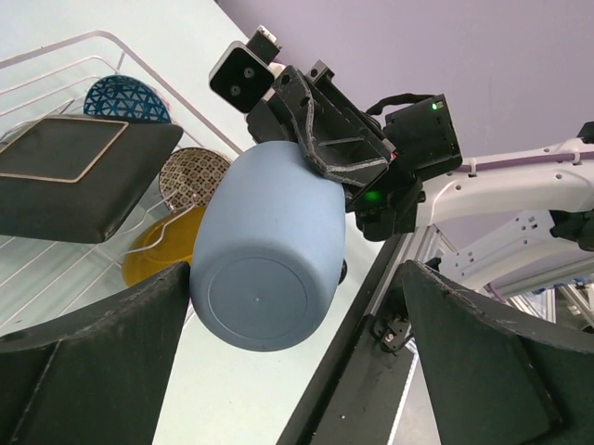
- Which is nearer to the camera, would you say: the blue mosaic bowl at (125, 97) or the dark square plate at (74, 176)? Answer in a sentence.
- Of the dark square plate at (74, 176) and the blue mosaic bowl at (125, 97), the one nearer the lens is the dark square plate.
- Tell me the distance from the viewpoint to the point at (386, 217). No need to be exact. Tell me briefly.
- The point at (386, 217) is at a depth of 38 cm.
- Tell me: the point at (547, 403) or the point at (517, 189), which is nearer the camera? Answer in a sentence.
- Between the point at (547, 403) and the point at (517, 189), the one that comes first in depth is the point at (547, 403).
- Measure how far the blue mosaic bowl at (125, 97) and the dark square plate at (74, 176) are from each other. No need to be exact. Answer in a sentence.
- The vector from the blue mosaic bowl at (125, 97) to the dark square plate at (74, 176) has a length of 16 cm.
